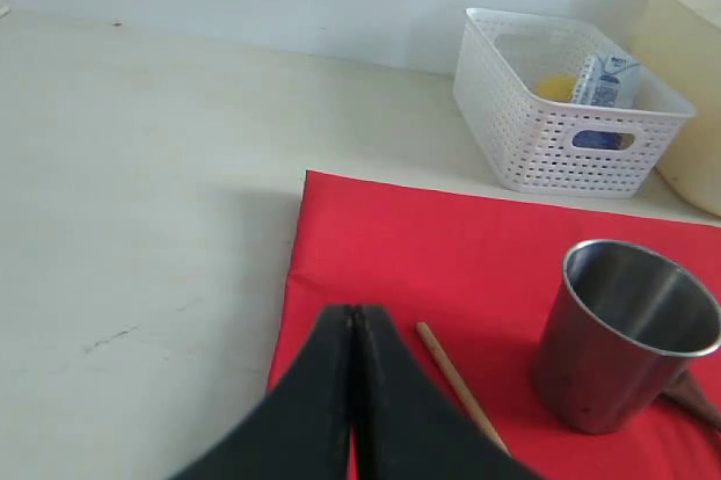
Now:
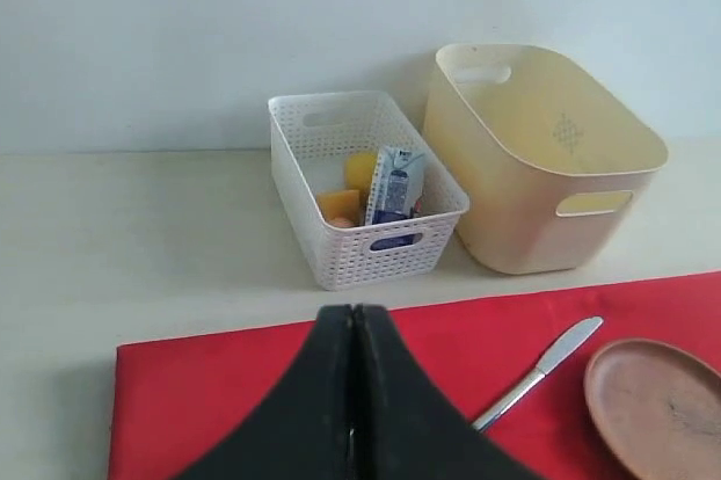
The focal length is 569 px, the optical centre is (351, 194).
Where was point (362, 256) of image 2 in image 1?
[560, 151]
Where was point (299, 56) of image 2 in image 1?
out of view
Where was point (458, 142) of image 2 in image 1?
[678, 63]
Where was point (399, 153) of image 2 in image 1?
[611, 59]
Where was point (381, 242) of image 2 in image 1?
[586, 137]
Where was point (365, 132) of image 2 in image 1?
[558, 67]
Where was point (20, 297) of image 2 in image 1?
[214, 135]
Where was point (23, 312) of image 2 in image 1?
[216, 145]
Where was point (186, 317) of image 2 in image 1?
[365, 179]
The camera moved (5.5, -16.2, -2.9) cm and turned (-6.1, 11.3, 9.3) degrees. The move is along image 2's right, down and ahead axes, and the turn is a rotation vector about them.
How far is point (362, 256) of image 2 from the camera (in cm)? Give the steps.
In image 1: (560, 151)
Lens distortion: small
Without the rotation = (560, 151) rotated by (6.1, -11.3, -9.3) degrees = (428, 70)
Disparity in y = 70 - 256 = -186 px
Pixels from centre = 70 - 194 = -124 px
Depth = (focal length × move down - pixels from centre × move ahead) / disparity = (569 × (-16.2) - (-124) × (-2.9)) / (-186) = (-9217.8 - 359.6) / (-186) = -9577.4 / (-186) = 51.5 cm
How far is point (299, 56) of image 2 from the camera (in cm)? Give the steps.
In image 1: out of view, so can't triangulate
Estimated depth ≈ 62.1 cm
